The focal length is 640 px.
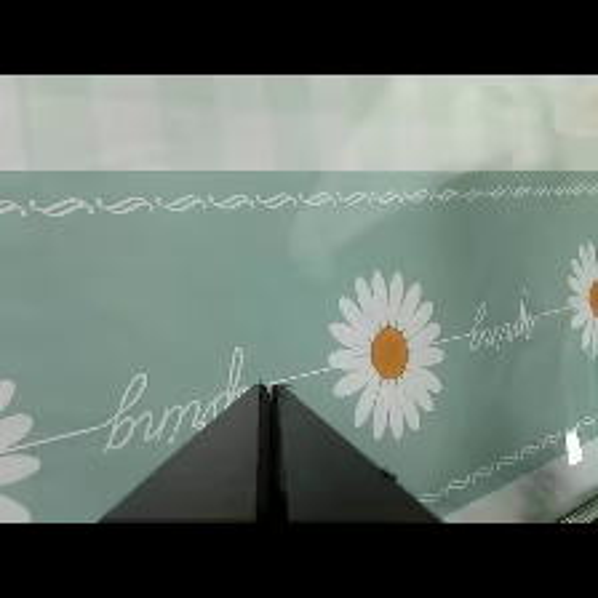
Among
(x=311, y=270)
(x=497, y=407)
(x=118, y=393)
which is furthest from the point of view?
(x=497, y=407)

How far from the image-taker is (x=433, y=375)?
1.613 feet

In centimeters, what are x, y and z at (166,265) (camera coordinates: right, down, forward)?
(-6.2, -2.4, 35.6)

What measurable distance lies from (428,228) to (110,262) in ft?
0.863

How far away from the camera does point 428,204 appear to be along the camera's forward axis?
50.0cm

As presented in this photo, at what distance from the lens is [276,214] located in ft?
1.336

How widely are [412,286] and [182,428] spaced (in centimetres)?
21.6

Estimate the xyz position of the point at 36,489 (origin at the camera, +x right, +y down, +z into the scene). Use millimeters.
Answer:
(-116, 86, 306)

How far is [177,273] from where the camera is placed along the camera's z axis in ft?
1.181

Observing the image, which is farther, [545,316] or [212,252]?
[545,316]

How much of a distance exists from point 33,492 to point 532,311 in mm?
450

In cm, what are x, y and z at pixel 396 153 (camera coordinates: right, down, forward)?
(8.8, -11.7, 48.1)

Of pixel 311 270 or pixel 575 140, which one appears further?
pixel 575 140

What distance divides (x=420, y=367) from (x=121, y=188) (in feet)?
0.853

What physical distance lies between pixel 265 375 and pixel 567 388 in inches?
14.08

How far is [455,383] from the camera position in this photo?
1.664 feet

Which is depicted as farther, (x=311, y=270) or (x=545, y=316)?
(x=545, y=316)

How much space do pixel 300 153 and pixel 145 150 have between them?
0.370 feet

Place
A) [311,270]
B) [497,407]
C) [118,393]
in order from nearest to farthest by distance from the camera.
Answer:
[118,393], [311,270], [497,407]

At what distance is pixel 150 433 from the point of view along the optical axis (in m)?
0.343

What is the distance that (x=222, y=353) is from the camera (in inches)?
14.76

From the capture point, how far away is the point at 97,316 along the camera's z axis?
0.330 meters

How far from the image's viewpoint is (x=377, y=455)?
1.475ft
